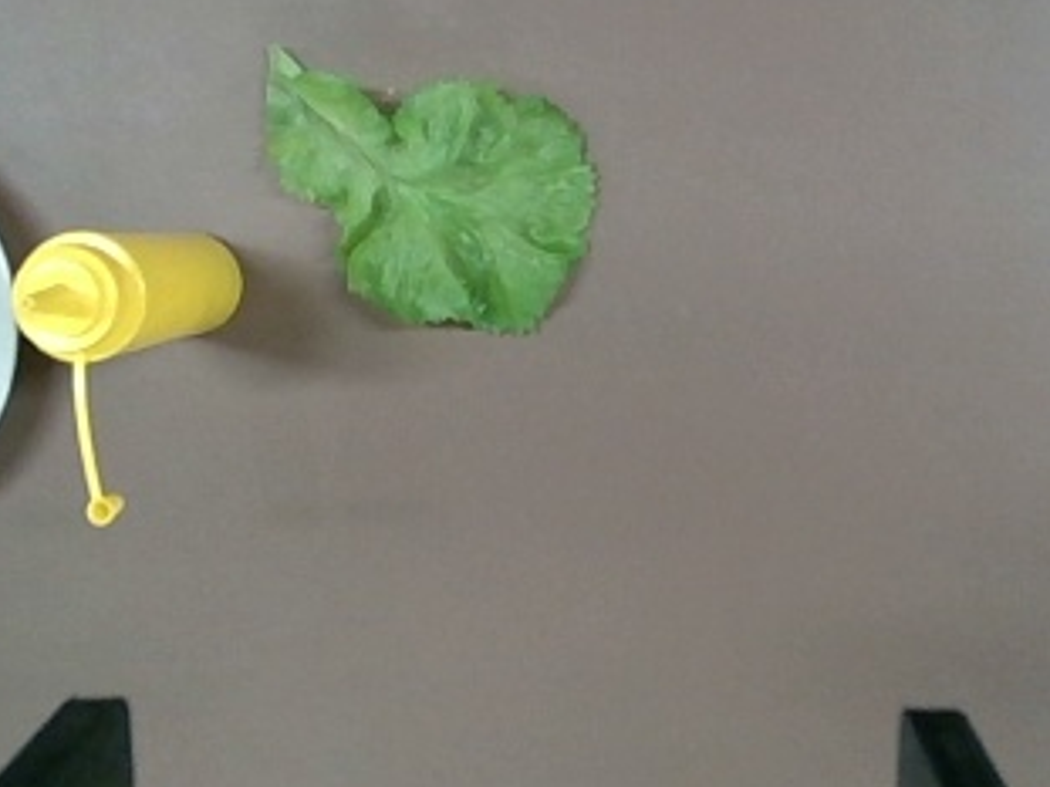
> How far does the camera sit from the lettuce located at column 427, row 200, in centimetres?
59.8 centimetres
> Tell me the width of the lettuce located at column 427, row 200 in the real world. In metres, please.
0.144 metres
